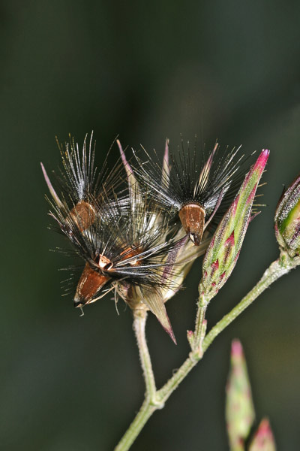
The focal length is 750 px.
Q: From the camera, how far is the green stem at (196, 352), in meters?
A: 0.073 m
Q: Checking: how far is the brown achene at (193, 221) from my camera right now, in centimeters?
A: 7.2 cm
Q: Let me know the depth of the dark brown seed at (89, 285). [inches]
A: 2.7 in
